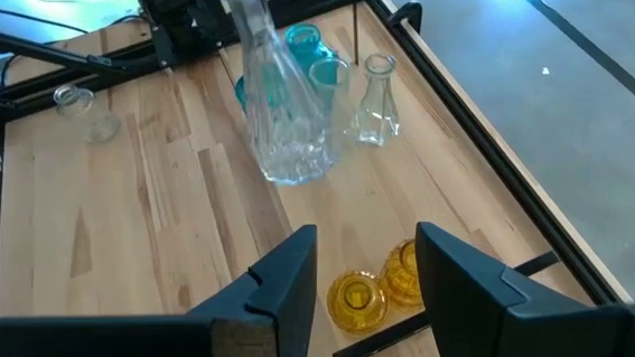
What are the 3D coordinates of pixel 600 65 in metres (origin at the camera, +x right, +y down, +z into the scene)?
(1.359, -0.542, 1.664)

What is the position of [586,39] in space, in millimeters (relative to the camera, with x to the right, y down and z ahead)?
(1355, -700, 1752)

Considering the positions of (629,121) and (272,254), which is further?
(629,121)

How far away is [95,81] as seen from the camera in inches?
27.21

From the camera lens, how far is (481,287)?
0.215 feet

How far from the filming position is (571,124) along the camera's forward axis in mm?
1526

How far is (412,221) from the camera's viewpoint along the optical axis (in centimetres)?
46.0

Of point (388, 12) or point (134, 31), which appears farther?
point (134, 31)

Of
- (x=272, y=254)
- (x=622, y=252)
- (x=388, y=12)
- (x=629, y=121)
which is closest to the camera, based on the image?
(x=272, y=254)

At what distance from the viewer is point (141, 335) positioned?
0.118ft

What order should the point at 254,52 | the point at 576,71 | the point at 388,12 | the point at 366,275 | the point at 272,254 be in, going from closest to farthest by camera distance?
the point at 272,254, the point at 254,52, the point at 366,275, the point at 388,12, the point at 576,71

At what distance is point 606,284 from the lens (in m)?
0.425

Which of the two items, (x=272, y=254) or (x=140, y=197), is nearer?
(x=272, y=254)

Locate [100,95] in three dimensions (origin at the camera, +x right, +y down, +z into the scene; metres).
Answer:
(-0.407, -0.156, 0.693)

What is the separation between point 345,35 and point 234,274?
0.485 meters

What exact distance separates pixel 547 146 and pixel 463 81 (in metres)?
0.481

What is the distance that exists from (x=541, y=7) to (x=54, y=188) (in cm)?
230.4

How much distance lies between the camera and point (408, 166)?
50.3cm

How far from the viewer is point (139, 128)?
2.108 ft

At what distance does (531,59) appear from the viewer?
1728 mm

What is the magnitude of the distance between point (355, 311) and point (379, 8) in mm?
600

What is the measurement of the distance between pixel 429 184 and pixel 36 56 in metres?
0.666

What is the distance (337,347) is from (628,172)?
1566 millimetres
